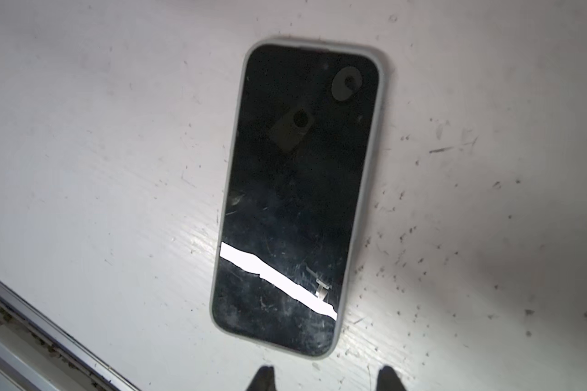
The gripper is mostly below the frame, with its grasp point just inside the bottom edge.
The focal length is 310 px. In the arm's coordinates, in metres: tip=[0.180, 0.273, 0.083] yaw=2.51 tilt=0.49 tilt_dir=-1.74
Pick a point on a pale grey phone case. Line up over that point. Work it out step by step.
Pale grey phone case: pixel (381, 78)
Going straight down, the gripper lands at: (353, 300)
Gap right in the image ≈ 0.015 m
Gap up in the image ≈ 0.106 m
Image right, in the arm's axes = (cos(yaw), sin(yaw)) = (cos(2.51), sin(2.51)) = (-0.807, 0.590)
Image up, in the arm's axes = (-sin(yaw), cos(yaw)) = (-0.590, -0.807)
Move = gap right * image right + gap up * image up = 0.015 * (-0.807, 0.590) + 0.106 * (-0.590, -0.807) = (-0.075, -0.077) m
Goal = tip + move = (0.180, 0.273) + (-0.075, -0.077) = (0.105, 0.196) m
Length of the move = sqrt((-0.075)^2 + (-0.077)^2) = 0.107 m
Lined up before the move (within 0.02 m)? 0.107 >= 0.02, so no
